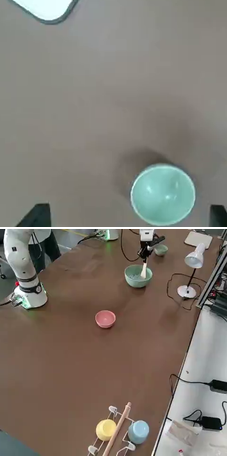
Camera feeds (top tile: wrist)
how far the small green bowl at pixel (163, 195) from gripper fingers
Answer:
15.7 inches
